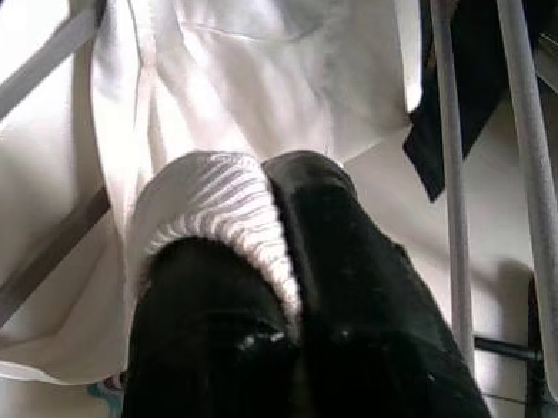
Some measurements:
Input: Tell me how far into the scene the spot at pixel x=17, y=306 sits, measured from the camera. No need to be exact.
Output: 19 centimeters
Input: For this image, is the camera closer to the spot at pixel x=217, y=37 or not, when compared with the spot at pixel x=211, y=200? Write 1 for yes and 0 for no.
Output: 0
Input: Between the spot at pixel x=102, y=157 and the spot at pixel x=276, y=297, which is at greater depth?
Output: The spot at pixel x=102, y=157
